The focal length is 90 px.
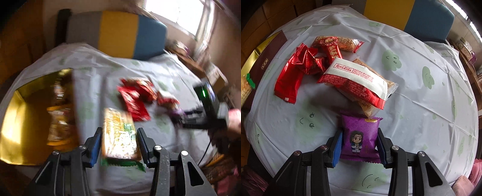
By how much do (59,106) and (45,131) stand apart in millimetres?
80

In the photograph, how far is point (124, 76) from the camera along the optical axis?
33.9 cm

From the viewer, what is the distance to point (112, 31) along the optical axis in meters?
0.704

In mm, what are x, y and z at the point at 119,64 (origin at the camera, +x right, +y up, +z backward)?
(0, 172, -369)

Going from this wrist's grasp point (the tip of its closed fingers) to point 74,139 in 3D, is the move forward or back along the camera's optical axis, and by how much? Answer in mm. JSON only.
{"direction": "forward", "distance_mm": 31}

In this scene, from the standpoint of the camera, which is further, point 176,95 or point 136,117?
point 176,95

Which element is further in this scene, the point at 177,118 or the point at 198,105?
the point at 198,105

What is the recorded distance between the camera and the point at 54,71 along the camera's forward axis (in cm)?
32.8

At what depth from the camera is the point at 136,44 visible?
31.97 inches

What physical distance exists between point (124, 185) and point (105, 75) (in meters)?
0.339

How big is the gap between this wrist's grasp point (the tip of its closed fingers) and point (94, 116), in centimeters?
11.1

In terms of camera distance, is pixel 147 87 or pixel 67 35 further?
pixel 67 35

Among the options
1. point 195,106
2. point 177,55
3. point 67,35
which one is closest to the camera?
point 195,106

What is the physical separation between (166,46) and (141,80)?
126.9 centimetres

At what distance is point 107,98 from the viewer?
262 mm

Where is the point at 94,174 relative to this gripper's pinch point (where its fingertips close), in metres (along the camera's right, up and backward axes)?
(-0.048, -0.101, -0.009)

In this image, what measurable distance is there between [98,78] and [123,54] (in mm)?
728

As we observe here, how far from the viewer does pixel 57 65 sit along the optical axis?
355mm

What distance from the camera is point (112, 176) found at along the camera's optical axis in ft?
0.465

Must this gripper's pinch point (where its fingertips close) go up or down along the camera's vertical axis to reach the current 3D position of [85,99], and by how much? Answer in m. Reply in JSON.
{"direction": "up", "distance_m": 0.050}

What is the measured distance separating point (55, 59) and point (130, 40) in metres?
0.745

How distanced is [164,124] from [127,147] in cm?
18.7

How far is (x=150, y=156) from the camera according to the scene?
68mm

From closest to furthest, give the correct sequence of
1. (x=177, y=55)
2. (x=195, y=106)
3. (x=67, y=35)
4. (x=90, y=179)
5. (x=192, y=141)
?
(x=90, y=179) → (x=192, y=141) → (x=195, y=106) → (x=67, y=35) → (x=177, y=55)

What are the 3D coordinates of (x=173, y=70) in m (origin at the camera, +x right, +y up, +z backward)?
(0.359, 0.233, -0.504)

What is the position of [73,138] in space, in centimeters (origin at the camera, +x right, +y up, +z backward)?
(-9.2, -6.7, -16.0)

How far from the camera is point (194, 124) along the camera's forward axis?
6.15 inches
